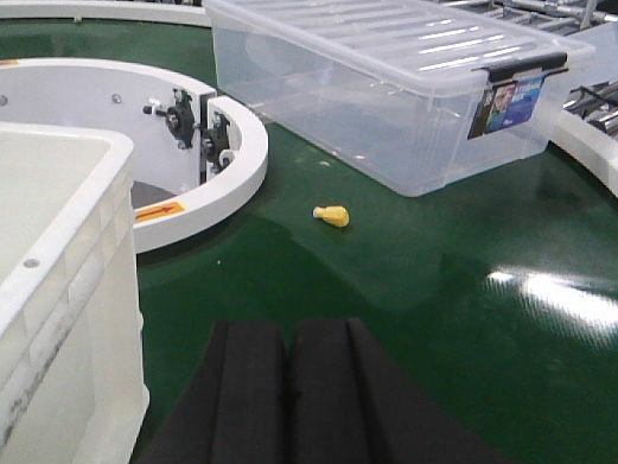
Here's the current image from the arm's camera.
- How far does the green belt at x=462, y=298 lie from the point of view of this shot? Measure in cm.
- By my estimate, the green belt at x=462, y=298 is 62.2 centimetres from the camera.
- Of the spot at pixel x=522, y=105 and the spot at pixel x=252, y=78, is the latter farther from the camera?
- Yes.
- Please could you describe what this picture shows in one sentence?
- A small yellow object lies on a shiny dark green surface between a curved white wall, a white container and a clear lidded bin, with dark gripper fingers at the bottom edge.
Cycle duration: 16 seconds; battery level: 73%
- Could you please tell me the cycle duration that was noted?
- 16 seconds
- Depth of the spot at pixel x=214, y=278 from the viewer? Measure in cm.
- Seen from the camera, the spot at pixel x=214, y=278 lies at a depth of 62.0 centimetres.
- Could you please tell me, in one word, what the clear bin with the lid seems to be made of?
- Plastic
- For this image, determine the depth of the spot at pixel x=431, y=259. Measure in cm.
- The camera sees the spot at pixel x=431, y=259 at a depth of 67.9 centimetres.
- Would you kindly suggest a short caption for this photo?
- Small yellow object on green surface
